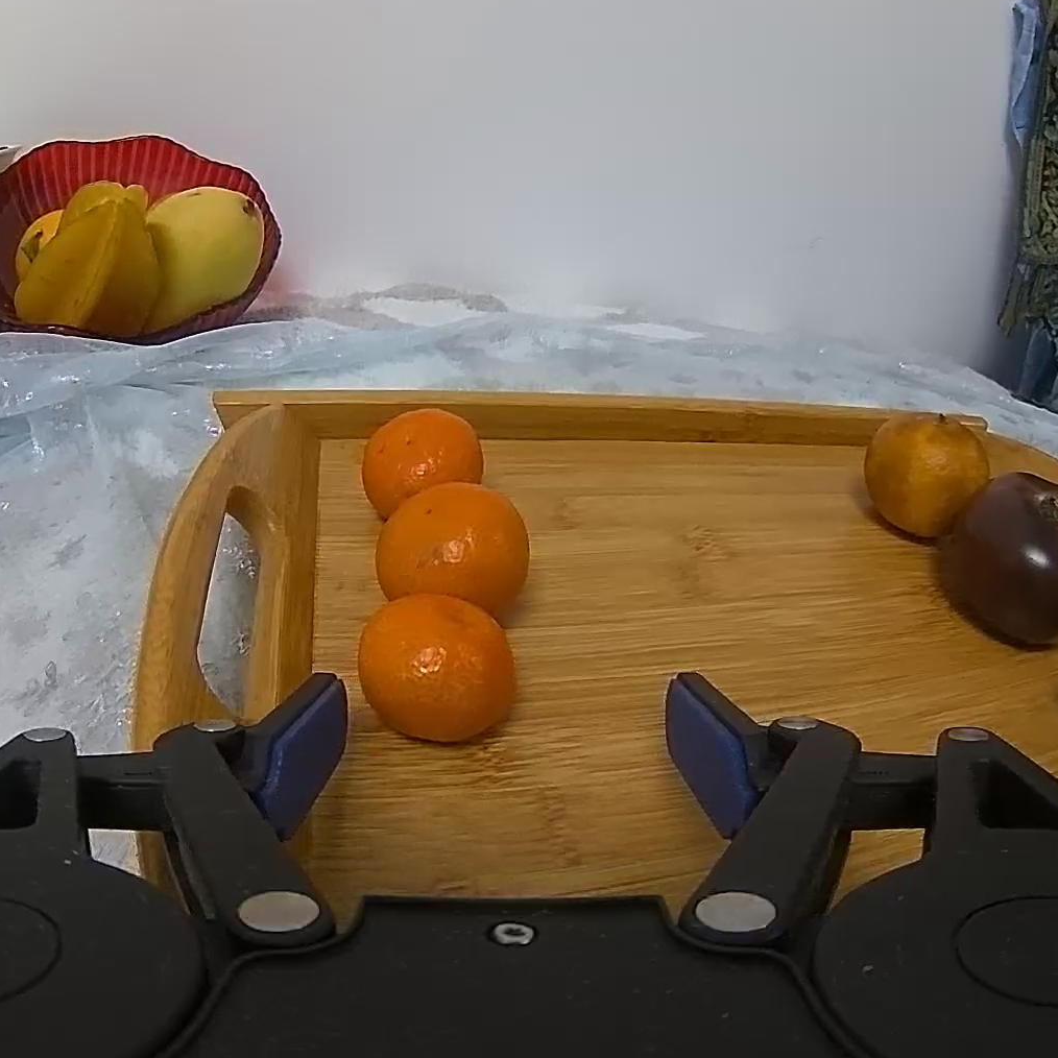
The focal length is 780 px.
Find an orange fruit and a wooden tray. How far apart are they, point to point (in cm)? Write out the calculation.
Orange fruit: at (437, 667), depth ≈ 16.8 cm
Wooden tray: at (715, 539), depth ≈ 27.0 cm
Offset in the image plane ≈ 9.1 cm
Depth offset = 27.0 - 16.8 = 10.2 cm
Total distance = sqrt(offset in the image plane^2 + depth offset^2) = sqrt(9.1^2 + 10.2^2) = 13.7 cm
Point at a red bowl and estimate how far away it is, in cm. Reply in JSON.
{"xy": [43, 176], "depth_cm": 44.0}
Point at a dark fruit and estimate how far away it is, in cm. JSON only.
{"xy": [1028, 553], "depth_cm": 21.7}
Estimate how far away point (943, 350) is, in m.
0.72
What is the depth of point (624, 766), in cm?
18.0
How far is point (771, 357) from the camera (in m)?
0.51
